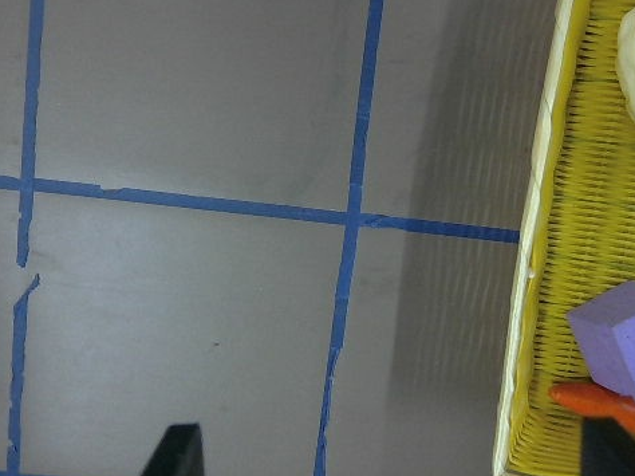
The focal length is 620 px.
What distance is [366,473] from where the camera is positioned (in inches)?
19.86

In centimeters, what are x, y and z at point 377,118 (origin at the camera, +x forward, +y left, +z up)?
(45.3, -4.4, 8.8)

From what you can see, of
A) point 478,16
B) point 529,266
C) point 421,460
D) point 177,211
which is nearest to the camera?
point 529,266

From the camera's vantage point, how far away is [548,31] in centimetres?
43.8

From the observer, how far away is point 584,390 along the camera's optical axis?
0.460 metres

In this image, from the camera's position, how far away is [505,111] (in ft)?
1.475

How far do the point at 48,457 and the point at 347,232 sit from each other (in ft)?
0.982

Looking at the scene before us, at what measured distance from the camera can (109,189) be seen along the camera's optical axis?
1.537 ft

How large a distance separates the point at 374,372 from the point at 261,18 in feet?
0.917

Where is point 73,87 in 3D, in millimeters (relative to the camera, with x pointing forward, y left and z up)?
(456, 178, 110)

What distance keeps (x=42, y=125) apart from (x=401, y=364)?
324 mm

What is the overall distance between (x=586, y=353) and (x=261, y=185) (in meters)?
0.269

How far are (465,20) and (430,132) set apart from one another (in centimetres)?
8.3

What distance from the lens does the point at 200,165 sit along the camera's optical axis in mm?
463

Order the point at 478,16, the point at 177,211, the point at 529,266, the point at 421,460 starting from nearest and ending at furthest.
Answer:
the point at 529,266, the point at 478,16, the point at 177,211, the point at 421,460

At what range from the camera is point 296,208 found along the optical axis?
467 millimetres

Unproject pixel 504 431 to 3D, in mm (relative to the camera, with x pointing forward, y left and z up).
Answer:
(415, -124, -128)

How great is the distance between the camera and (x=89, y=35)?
0.448 meters

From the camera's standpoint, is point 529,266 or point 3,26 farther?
point 3,26

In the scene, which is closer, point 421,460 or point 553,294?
point 553,294

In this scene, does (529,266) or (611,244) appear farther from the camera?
(611,244)

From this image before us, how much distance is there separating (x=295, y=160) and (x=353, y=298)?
0.374ft

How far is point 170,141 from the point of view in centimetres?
46.1
